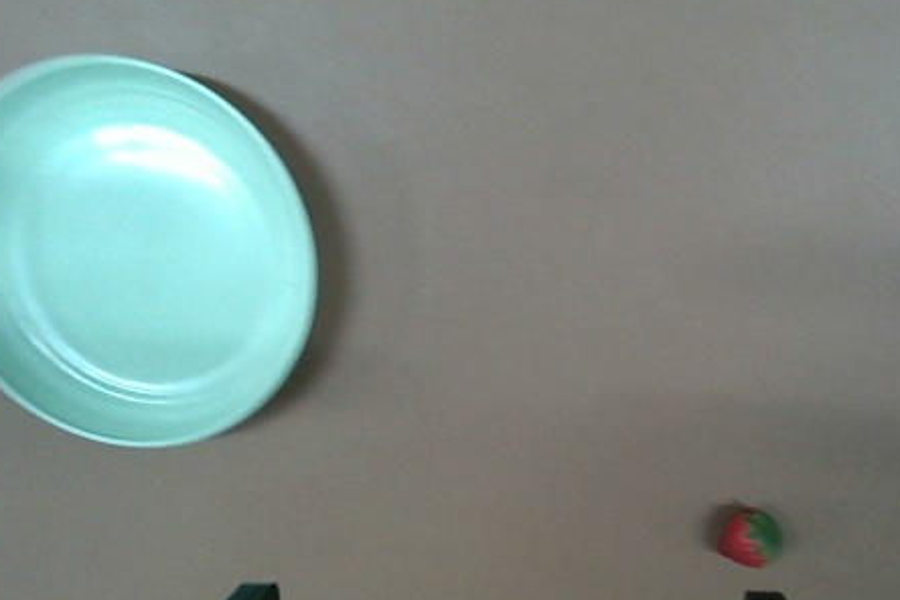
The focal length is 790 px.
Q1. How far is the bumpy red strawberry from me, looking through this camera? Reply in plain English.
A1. The depth is 0.419 m.

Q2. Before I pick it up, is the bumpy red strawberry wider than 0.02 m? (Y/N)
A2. Y

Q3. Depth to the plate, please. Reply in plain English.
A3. That's 0.419 m.

